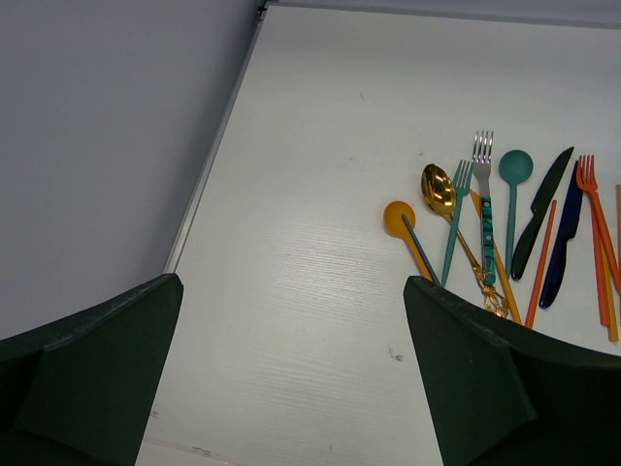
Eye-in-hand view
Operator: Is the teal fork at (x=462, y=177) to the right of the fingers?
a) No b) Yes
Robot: b
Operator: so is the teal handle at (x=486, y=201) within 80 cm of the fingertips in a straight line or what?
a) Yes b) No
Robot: a
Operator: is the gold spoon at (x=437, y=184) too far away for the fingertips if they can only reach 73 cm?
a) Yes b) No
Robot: b
